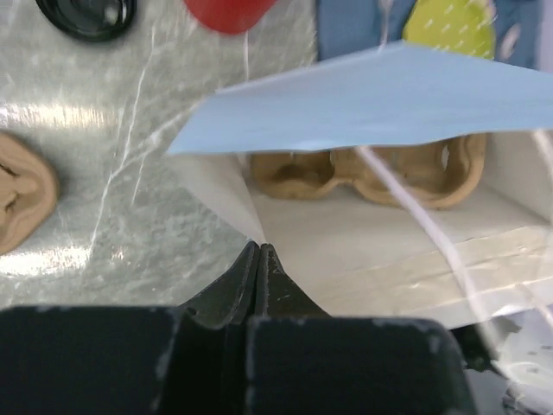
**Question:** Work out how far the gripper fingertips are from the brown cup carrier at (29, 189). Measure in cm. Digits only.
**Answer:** 29.4

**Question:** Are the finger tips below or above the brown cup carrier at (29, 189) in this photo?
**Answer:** below

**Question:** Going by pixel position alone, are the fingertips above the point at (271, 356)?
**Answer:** yes

